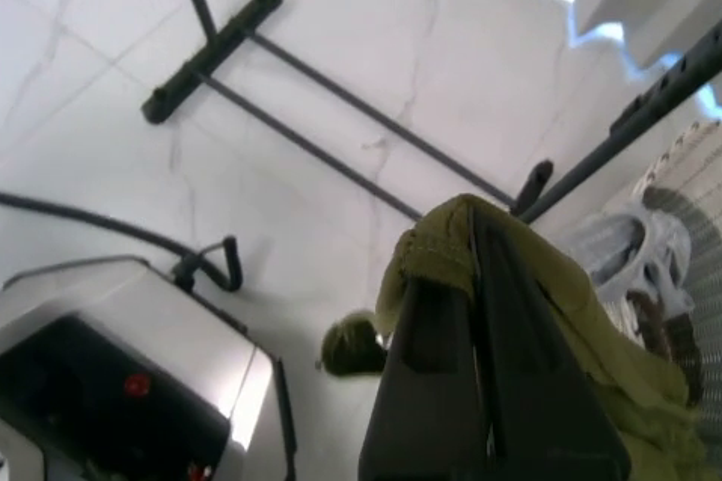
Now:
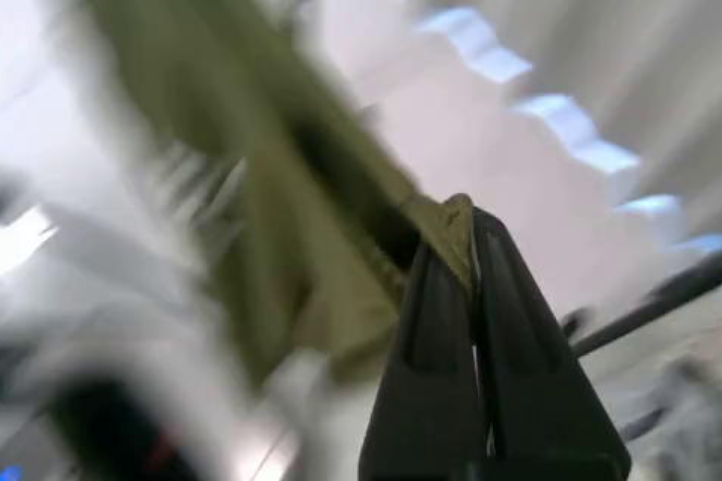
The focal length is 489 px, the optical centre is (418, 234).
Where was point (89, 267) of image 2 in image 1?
[6, 228]
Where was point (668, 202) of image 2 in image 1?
[620, 28]
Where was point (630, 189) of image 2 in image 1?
[578, 21]
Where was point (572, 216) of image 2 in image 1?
[520, 64]
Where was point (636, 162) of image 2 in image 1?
out of view
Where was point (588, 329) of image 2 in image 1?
[554, 180]
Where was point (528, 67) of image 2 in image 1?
out of view
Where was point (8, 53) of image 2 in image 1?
out of view
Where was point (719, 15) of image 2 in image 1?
out of view
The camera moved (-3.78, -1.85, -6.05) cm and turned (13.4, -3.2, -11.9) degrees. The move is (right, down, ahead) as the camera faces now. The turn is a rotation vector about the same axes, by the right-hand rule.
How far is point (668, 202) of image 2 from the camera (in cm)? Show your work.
Same point in image 1: (620, 28)
Lens distortion: small
Without the rotation = (620, 28) rotated by (-13.4, 3.2, 11.9) degrees = (666, 195)
Disparity in y = 195 - 202 = -7 px, too small to triangulate
Depth by eye ≈ 126.9 cm
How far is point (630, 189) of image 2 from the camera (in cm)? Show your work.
Same point in image 1: (578, 21)
Lens distortion: small
Without the rotation = (578, 21) rotated by (-13.4, 3.2, 11.9) degrees = (625, 181)
Disparity in y = 181 - 189 = -8 px, too small to triangulate
Depth by eye ≈ 128.3 cm
